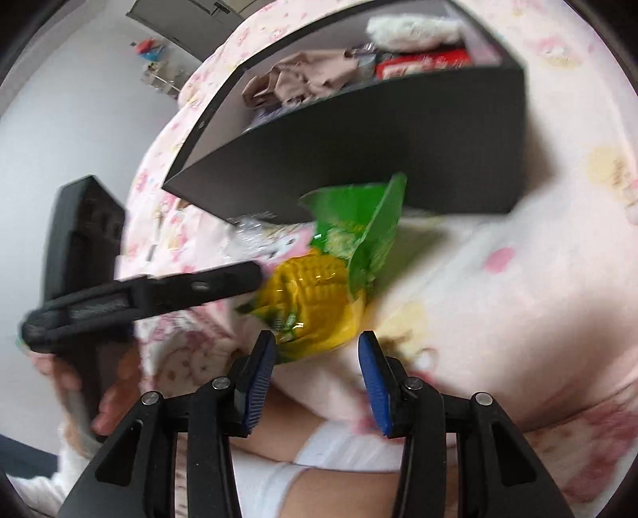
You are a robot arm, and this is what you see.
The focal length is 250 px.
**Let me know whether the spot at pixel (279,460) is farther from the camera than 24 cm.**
No.

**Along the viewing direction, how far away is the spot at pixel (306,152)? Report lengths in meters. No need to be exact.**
0.13 m.

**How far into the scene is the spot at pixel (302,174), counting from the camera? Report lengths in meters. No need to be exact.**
0.15 m.

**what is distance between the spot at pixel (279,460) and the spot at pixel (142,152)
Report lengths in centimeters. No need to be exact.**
241 cm.

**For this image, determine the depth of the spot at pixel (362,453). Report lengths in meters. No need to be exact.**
0.13 m.

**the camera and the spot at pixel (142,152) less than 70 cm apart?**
No.

